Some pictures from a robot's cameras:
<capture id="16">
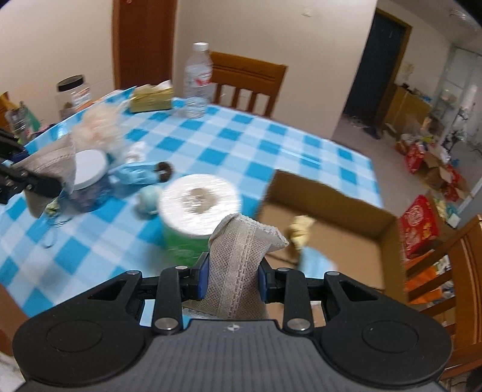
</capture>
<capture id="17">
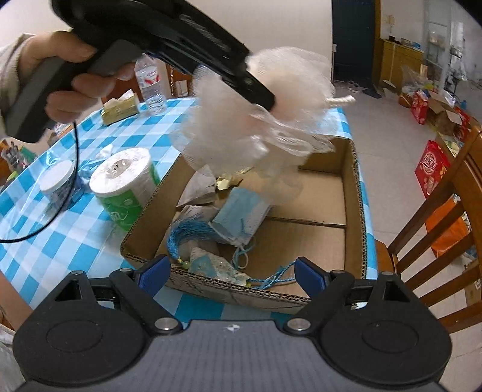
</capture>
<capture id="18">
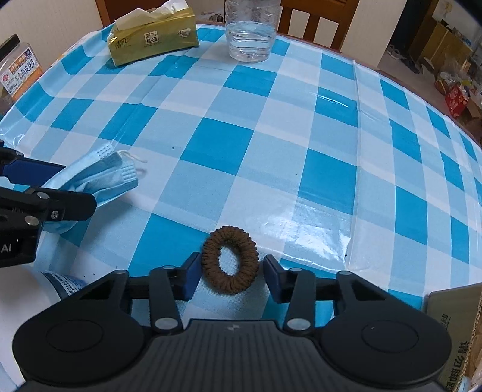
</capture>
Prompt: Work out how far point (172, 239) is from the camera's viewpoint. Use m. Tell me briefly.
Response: Somewhere near 0.176 m.

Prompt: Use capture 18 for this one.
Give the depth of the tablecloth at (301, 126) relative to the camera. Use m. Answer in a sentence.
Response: I'd say 0.223 m.

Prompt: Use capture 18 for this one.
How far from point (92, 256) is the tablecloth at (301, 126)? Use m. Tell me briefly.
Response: Just about 0.244 m.

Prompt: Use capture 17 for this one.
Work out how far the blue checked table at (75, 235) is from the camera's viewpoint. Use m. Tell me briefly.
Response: Close to 0.350 m.

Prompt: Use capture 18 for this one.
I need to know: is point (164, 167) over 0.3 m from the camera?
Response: no

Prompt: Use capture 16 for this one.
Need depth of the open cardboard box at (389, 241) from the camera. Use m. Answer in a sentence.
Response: It's about 0.343 m away.

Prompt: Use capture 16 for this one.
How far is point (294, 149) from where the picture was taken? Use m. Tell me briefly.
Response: 0.580 m, roughly.

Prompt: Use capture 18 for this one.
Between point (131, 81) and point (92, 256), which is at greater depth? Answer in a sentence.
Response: That would be point (131, 81).

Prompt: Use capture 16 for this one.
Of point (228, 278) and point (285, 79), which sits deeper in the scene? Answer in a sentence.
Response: Point (285, 79) is deeper.

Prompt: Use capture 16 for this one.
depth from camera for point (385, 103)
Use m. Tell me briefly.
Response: About 2.815 m from the camera.

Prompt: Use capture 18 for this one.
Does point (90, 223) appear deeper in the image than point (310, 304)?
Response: yes

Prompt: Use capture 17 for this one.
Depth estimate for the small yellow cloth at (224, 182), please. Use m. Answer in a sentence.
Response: The depth is 0.336 m.

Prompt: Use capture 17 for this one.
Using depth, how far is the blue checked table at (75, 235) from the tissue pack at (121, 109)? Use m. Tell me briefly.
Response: Close to 0.501 m.

